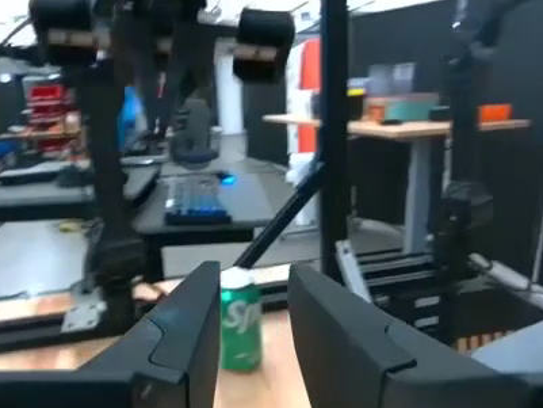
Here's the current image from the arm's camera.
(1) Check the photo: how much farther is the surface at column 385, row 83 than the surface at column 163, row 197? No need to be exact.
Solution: Around 1.7 metres
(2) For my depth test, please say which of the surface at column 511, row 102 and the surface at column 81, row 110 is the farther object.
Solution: The surface at column 511, row 102
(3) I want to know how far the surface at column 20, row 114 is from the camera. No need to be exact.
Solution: Around 5.0 metres
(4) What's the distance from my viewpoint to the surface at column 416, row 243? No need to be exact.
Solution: Around 2.6 metres
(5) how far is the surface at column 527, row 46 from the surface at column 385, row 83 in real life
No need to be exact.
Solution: Around 0.7 metres
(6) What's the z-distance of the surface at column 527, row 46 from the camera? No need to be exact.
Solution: Around 2.5 metres
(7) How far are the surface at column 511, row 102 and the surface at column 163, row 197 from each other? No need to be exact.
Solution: Around 2.2 metres
